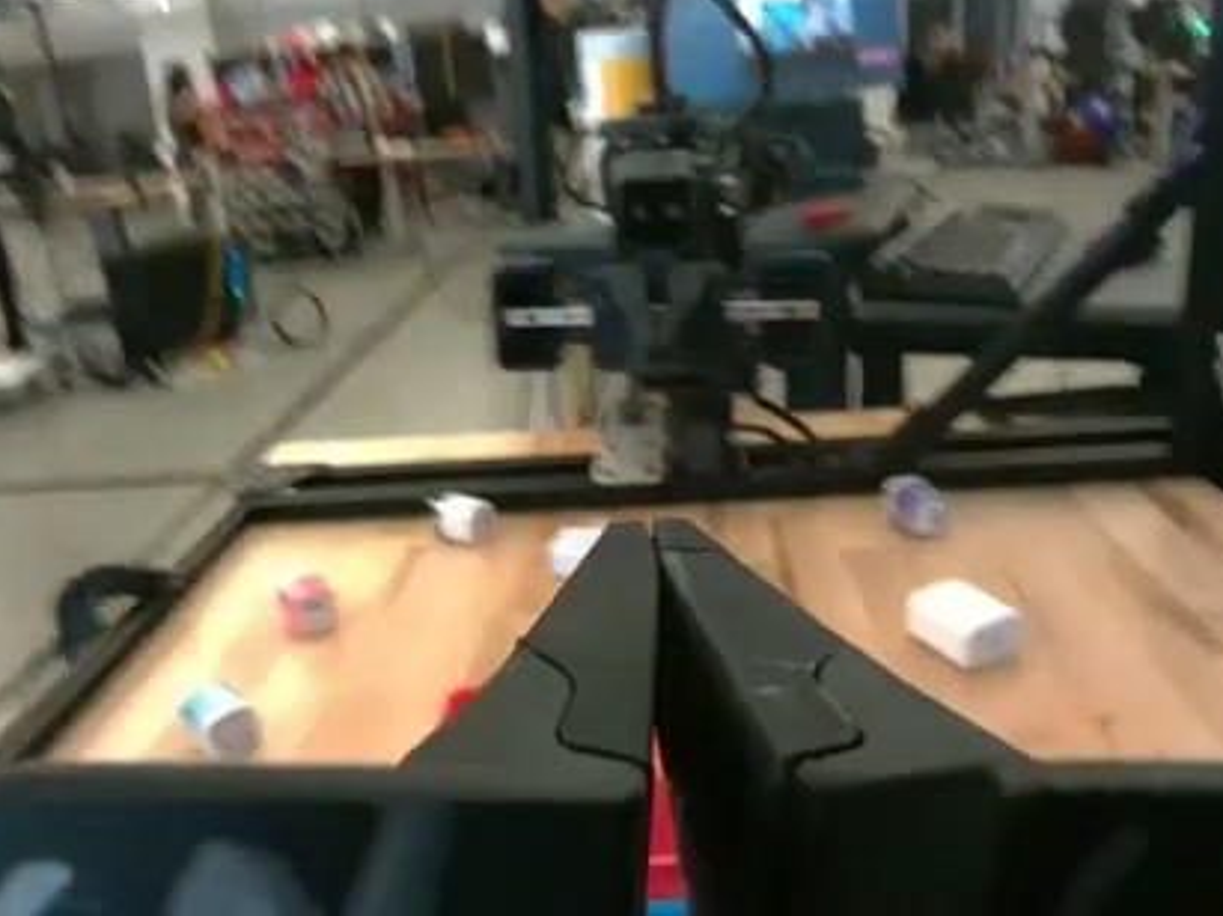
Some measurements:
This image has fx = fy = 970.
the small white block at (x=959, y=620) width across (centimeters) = 4
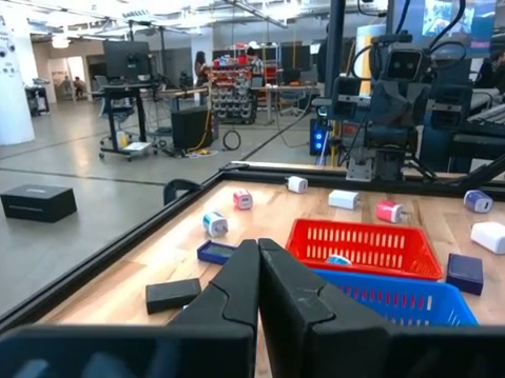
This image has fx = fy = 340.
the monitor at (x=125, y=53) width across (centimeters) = 45
